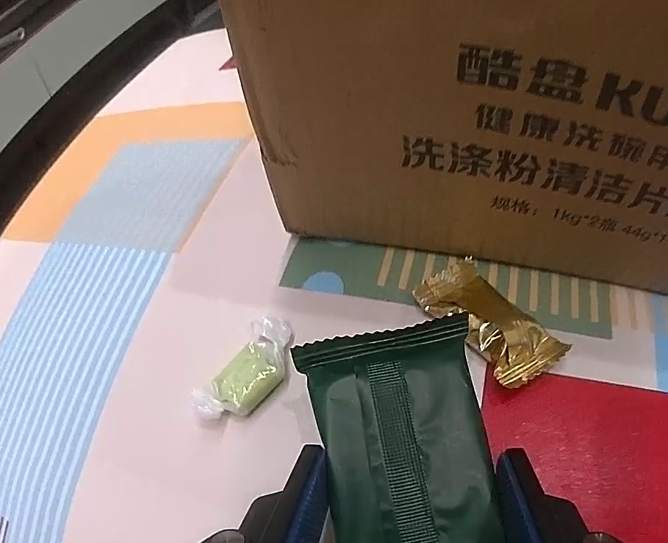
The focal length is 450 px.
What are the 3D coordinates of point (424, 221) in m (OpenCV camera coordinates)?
(0.033, -0.019, 0.165)

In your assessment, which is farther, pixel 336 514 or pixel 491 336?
pixel 491 336

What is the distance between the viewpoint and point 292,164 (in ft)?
0.52

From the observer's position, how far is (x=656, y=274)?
0.474 feet

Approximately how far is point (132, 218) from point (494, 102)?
0.19m

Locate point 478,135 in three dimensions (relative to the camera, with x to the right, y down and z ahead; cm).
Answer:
(4.1, -4.1, 12.5)

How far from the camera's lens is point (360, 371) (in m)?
0.12

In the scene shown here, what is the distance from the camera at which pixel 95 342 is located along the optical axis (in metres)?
0.18

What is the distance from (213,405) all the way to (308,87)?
4.29 inches

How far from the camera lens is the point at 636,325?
0.488 ft

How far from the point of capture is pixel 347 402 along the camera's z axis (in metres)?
0.12

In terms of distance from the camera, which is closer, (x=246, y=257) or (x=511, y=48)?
(x=511, y=48)

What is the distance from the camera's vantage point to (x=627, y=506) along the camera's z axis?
0.11m

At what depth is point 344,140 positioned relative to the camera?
143 mm

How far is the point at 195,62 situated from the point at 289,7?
0.932 ft

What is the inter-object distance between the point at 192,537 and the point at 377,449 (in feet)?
0.25
